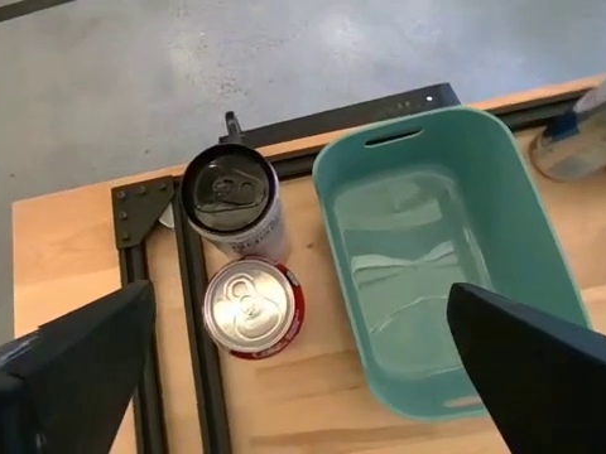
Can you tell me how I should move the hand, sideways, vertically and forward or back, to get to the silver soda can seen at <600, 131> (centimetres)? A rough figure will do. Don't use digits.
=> twenty-three centimetres right, then two centimetres up, then nineteen centimetres forward
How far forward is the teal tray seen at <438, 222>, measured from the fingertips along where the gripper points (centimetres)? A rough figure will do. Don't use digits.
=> twenty-four centimetres
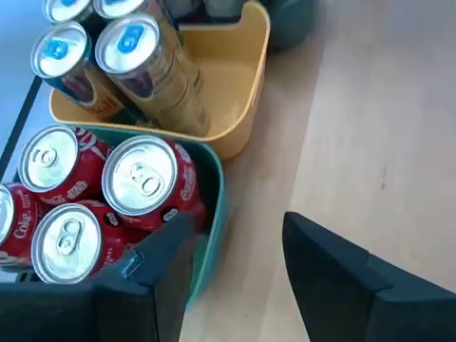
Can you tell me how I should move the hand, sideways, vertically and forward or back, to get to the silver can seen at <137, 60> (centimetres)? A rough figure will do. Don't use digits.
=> six centimetres left, then six centimetres up, then fourteen centimetres forward
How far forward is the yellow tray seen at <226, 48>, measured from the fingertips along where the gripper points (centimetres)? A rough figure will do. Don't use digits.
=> twenty-five centimetres
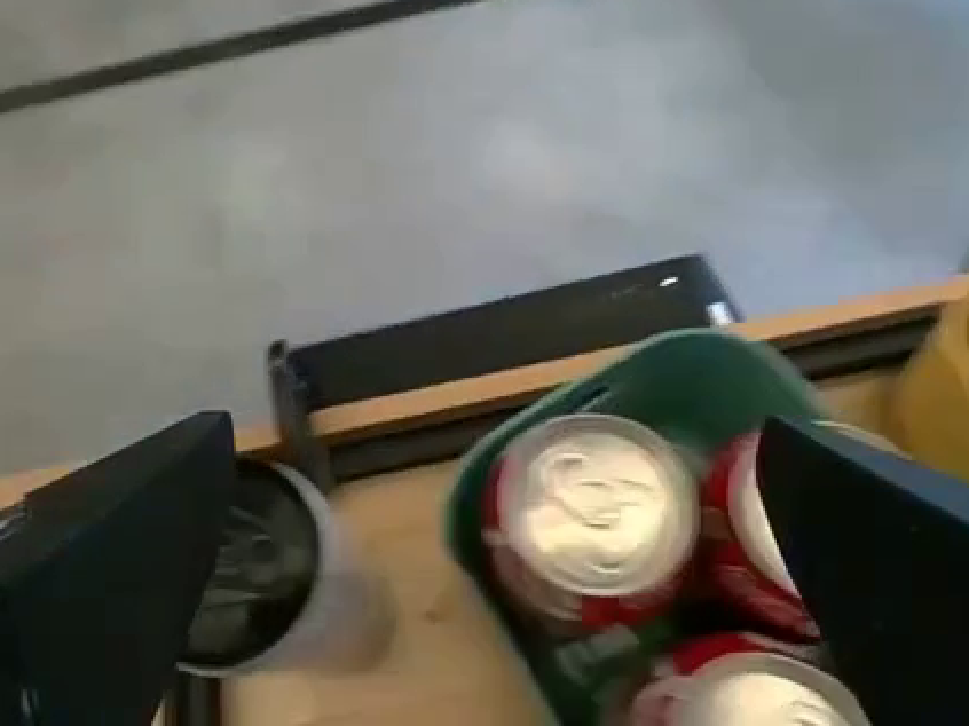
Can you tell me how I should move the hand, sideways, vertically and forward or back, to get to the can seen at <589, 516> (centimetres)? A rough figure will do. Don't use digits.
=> four centimetres right, then seven centimetres down, then nine centimetres forward
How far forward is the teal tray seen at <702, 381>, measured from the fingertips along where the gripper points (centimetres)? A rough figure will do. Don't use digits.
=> seventeen centimetres
